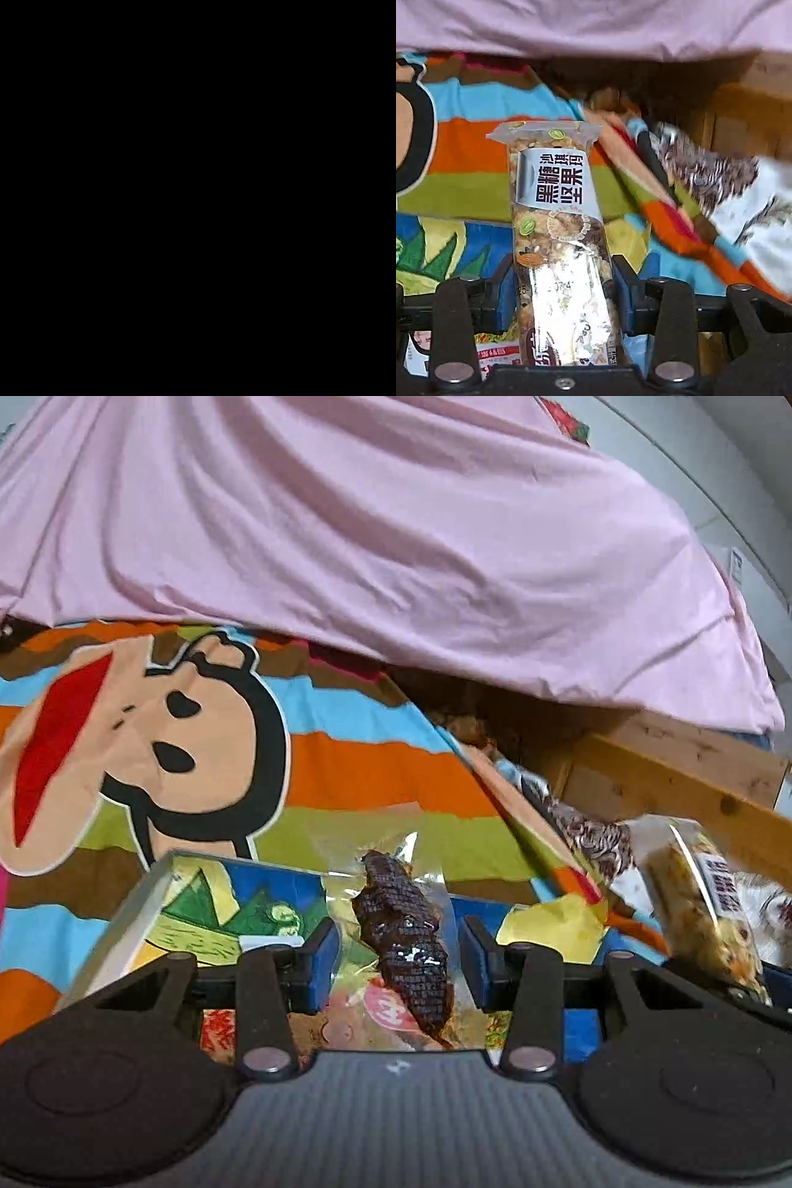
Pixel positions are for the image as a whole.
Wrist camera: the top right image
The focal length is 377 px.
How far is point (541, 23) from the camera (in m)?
0.609
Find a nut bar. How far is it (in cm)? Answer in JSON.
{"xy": [559, 229], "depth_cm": 13.2}
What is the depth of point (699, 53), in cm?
57.8
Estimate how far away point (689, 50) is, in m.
0.581
